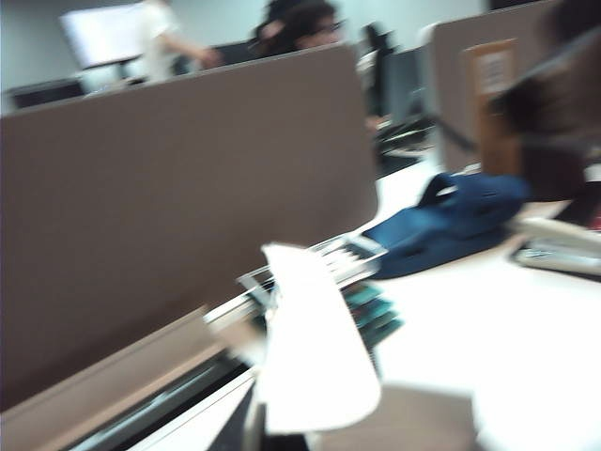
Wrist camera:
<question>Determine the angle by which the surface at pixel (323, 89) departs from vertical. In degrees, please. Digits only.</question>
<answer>1</answer>
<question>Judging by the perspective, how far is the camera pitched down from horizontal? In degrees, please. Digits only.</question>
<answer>21</answer>
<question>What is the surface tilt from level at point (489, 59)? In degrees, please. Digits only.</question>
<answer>88</answer>
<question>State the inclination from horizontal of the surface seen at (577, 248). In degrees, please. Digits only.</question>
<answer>78</answer>
